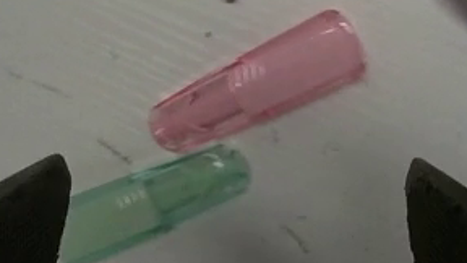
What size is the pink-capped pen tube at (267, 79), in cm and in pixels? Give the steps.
Real span ~ 8.6 cm
Endpoints: (154, 134), (358, 37)
Apparent span = sqrt((358 - 154)**2 + (134 - 37)**2) = 226 px
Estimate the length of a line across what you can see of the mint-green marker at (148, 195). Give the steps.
Real span ~ 2.5 cm
Endpoints: (140, 172), (162, 232)
Apparent span = sqrt((162 - 140)**2 + (232 - 172)**2) = 64 px
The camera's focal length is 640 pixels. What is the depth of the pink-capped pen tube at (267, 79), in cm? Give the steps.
Distance from the camera = focal length * real span / apparent span = 640 * 8.6 / 226 = 24.4 cm
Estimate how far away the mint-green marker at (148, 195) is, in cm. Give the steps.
Distance from the camera = focal length * real span / apparent span = 640 * 2.5 / 64 = 25.0 cm
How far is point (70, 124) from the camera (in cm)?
25.6
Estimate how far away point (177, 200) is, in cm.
24.6
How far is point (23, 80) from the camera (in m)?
0.256
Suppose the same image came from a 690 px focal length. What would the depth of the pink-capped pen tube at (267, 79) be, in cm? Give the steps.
Distance from the camera = focal length * real span / apparent span = 690 * 8.6 / 226 = 26.3 cm
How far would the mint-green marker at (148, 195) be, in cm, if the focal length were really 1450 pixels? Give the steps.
Distance from the camera = focal length * real span / apparent span = 1450 * 2.5 / 64 = 56.6 cm
